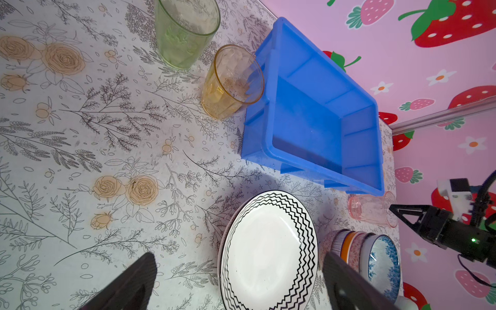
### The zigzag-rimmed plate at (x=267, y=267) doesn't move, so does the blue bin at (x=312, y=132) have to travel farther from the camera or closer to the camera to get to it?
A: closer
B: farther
A

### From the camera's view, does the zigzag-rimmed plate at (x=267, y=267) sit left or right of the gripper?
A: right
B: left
A

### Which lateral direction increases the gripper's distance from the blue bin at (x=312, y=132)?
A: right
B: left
B

